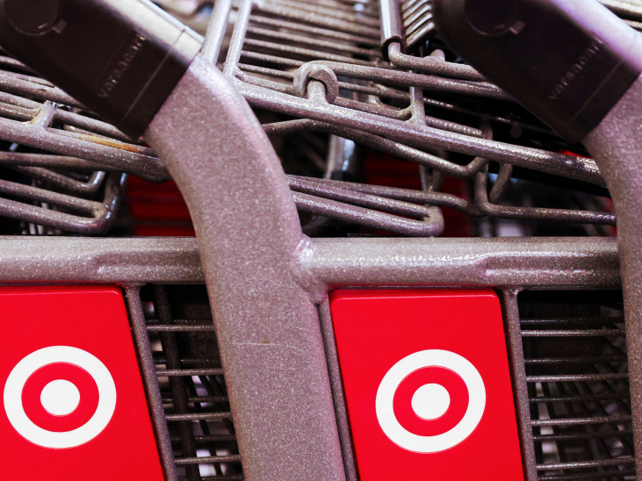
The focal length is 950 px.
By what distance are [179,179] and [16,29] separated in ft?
0.57

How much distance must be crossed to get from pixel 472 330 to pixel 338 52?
45 centimetres

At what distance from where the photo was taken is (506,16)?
2.28 feet

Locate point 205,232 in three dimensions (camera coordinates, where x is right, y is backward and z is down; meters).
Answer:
(-0.10, -0.80, -0.01)

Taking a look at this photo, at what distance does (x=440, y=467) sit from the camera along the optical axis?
87 centimetres

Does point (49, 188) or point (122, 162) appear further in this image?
point (49, 188)

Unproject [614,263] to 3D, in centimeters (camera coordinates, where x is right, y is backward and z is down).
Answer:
(26, -85, 2)

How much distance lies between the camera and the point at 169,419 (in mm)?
867

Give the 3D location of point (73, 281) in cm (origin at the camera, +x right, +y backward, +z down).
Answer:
(-22, -84, 4)

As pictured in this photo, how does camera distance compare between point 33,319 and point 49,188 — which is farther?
point 49,188

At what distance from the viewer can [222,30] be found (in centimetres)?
110

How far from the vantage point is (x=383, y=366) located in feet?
2.79

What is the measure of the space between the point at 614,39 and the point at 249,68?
41 centimetres

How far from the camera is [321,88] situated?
3.03 ft

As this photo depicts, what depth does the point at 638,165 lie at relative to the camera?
0.78 meters

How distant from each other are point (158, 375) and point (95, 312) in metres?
0.08

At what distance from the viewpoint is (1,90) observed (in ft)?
3.54

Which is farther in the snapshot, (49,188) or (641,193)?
(49,188)

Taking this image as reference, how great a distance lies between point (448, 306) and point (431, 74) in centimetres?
28

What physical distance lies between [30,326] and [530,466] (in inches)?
18.7

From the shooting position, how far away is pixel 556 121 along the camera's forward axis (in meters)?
0.76
